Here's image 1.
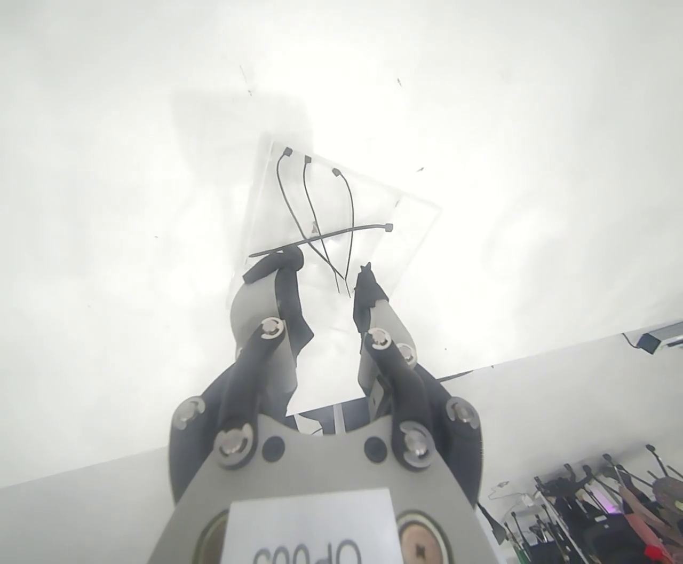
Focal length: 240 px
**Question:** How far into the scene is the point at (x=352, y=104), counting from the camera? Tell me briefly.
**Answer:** About 0.128 metres from the camera.

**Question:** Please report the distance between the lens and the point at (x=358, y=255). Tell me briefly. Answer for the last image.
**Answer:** It's roughly 0.176 metres from the lens.

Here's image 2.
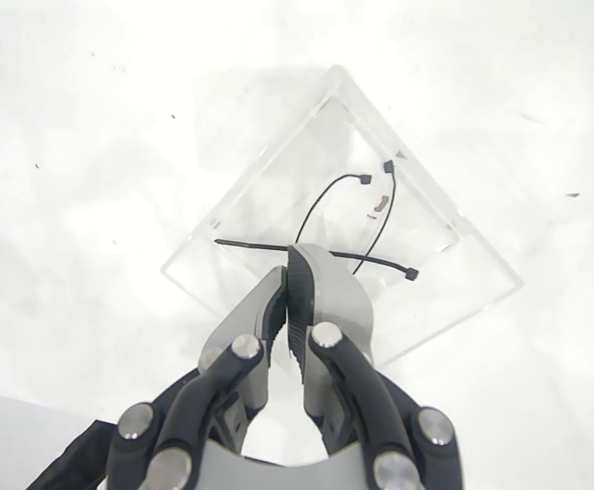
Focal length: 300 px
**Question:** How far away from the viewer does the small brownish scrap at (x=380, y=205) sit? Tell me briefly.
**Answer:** About 0.138 metres.

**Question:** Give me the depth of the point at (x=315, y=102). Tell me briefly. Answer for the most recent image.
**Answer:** It's 0.125 metres away.

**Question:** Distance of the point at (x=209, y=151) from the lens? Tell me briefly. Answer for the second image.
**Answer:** Depth: 0.136 metres.

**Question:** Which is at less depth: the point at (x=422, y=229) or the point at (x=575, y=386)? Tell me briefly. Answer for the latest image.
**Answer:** The point at (x=422, y=229) is closer.

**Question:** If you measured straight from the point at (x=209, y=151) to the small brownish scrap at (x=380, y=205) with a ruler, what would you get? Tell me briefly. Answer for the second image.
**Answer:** 0.082 metres

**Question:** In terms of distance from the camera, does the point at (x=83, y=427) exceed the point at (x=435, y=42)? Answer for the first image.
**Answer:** yep

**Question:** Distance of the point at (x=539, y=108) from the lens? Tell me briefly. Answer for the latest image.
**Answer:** I'd say 0.119 metres.

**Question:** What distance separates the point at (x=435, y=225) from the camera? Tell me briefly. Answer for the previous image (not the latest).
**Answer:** Estimated at 0.171 metres.

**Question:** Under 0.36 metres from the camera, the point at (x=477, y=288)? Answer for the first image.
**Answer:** yep

